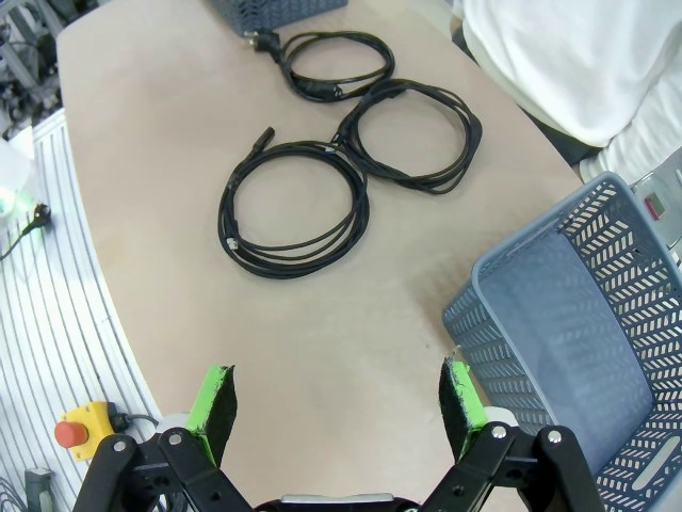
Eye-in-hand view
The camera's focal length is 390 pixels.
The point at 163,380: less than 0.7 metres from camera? yep
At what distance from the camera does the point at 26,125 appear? 149.7 centimetres
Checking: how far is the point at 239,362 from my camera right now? 37.5 centimetres
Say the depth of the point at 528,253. 41.6 centimetres
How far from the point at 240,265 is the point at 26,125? 209.7 centimetres
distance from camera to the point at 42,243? 55.7 centimetres
